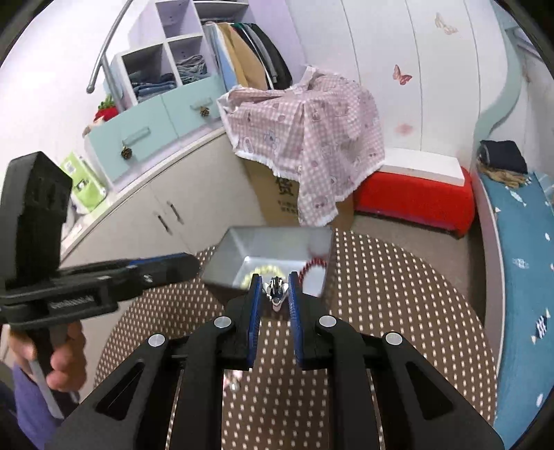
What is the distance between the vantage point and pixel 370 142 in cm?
101.9

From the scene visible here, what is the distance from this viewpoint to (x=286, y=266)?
0.988 ft

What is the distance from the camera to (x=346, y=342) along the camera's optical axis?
6.5cm

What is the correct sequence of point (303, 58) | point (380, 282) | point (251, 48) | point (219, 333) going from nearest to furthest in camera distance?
point (219, 333)
point (380, 282)
point (251, 48)
point (303, 58)

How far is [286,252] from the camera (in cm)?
29.5

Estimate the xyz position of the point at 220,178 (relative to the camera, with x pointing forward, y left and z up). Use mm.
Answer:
(999, 253, 251)

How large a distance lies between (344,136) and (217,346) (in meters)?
0.97

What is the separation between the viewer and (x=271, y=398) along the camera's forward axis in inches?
6.70

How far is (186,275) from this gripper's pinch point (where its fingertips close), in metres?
0.06

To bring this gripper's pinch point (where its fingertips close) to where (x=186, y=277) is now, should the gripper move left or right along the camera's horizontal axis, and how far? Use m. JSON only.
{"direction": "left", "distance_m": 0.061}

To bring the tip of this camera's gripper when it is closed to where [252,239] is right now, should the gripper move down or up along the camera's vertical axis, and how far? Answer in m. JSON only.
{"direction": "up", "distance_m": 0.025}

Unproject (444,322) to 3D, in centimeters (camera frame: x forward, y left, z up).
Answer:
(16.8, -19.4, -10.5)

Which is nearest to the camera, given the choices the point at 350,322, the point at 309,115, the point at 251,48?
the point at 350,322

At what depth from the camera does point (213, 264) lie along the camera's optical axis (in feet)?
0.82

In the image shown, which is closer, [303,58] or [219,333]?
[219,333]

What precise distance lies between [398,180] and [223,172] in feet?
3.05

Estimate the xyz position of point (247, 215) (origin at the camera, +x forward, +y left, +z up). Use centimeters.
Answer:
(121.5, 14.8, 8.7)

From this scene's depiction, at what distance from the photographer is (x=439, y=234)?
103.9cm

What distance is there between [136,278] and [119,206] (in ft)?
2.44

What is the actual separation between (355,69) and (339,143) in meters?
0.68

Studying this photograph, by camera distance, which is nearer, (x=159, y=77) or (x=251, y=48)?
(x=159, y=77)

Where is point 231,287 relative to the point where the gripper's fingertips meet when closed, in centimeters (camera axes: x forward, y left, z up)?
(8.4, 4.4, -2.2)

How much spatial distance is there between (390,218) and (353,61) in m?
1.05

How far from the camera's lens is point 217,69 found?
2.913ft

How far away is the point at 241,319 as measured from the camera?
0.08 meters

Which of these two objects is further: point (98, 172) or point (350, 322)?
point (98, 172)

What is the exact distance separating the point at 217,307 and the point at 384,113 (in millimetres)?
1402
